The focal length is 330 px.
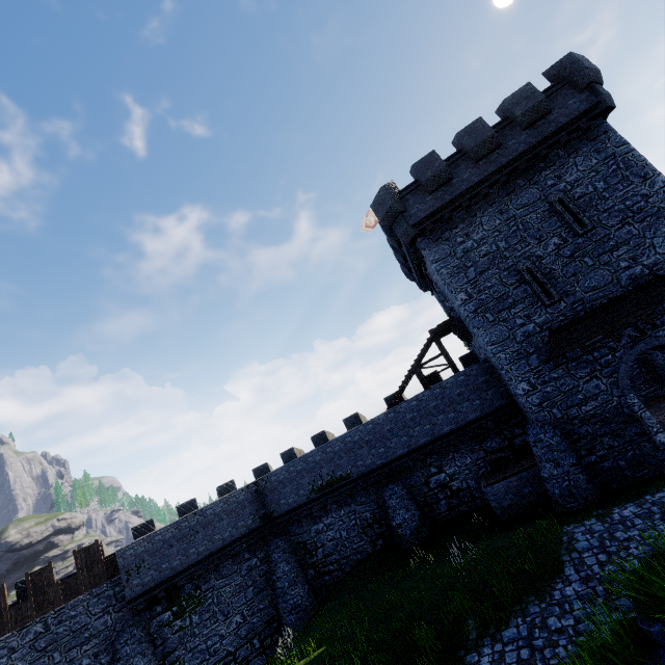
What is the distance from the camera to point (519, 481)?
1538 cm

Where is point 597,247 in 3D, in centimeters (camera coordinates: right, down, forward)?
(1171, -374, 1467)

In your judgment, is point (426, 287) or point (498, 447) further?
point (426, 287)

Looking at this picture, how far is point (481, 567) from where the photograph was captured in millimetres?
11922

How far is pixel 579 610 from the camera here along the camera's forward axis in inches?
320

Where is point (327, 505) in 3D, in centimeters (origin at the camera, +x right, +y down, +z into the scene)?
(-29, 1077, 2070)

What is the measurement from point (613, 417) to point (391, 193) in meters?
14.3

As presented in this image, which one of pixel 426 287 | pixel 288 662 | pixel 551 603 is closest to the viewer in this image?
pixel 551 603

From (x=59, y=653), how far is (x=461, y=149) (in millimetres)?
32025

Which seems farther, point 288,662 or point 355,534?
point 355,534

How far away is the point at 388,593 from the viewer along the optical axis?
13992 mm

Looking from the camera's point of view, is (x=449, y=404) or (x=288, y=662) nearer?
(x=288, y=662)

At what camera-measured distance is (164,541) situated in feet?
62.9

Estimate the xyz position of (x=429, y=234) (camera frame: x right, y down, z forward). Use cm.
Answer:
(509, -514, 1742)

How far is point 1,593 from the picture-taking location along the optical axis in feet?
53.9

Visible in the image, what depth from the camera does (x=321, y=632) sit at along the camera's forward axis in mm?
14406

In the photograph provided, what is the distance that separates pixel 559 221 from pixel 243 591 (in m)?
26.2

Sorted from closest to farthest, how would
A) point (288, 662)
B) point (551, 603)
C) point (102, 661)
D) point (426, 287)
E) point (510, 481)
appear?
point (551, 603) → point (288, 662) → point (510, 481) → point (102, 661) → point (426, 287)

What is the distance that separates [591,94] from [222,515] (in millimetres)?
29656

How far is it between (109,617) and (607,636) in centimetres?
2226

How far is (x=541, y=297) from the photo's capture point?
15.0m

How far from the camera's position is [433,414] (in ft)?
62.0

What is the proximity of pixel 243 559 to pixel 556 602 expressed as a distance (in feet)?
57.9
